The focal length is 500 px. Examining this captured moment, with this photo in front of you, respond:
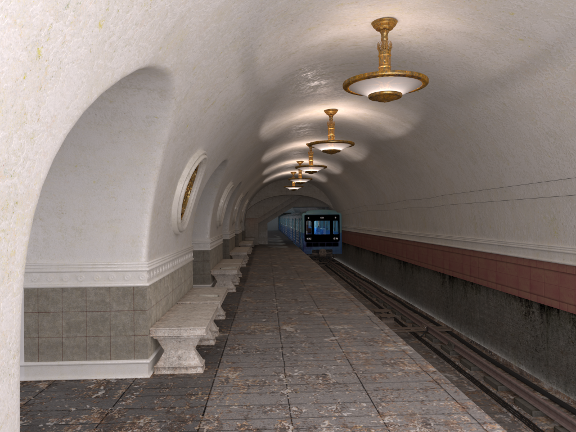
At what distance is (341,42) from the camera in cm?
650

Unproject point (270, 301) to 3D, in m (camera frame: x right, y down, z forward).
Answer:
(-0.36, 1.73, 10.11)

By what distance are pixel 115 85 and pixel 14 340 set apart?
2428 millimetres

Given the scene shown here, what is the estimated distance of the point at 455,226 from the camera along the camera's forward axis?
11.3 metres

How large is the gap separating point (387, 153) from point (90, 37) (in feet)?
37.5

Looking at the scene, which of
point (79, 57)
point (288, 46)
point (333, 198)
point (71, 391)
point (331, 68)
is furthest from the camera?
point (333, 198)

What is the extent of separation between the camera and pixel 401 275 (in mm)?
16300

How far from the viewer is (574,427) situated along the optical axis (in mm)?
6017

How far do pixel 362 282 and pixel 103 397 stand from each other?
1510 centimetres

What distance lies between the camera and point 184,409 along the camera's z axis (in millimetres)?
4413

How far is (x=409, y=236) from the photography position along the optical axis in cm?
1489

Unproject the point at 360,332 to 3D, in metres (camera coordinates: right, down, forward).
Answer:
(1.07, 1.70, 7.30)

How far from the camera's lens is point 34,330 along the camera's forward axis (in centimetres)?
527

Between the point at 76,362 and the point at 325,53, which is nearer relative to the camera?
the point at 76,362

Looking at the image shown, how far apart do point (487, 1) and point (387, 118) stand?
5466 millimetres

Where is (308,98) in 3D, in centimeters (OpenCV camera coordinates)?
(38, -221, 935)

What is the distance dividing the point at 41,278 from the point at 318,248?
22195 millimetres

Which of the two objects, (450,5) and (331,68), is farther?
(331,68)

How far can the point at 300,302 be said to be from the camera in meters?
9.87

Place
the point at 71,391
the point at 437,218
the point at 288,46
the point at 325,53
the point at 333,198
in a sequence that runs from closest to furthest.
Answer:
1. the point at 71,391
2. the point at 288,46
3. the point at 325,53
4. the point at 437,218
5. the point at 333,198

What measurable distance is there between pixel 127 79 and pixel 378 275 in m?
16.6

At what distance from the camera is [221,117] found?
674 cm

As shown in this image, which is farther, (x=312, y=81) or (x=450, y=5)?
(x=312, y=81)
